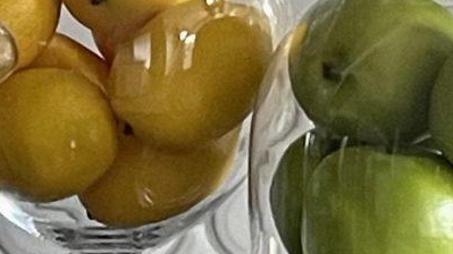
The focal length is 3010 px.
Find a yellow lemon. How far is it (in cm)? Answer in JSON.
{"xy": [191, 73], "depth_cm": 131.1}
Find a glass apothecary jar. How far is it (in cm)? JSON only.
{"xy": [118, 89], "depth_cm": 131.5}
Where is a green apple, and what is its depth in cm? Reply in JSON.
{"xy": [388, 231], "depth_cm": 121.4}
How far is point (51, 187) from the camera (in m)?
1.328
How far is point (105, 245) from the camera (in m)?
1.364
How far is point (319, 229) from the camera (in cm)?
124.5
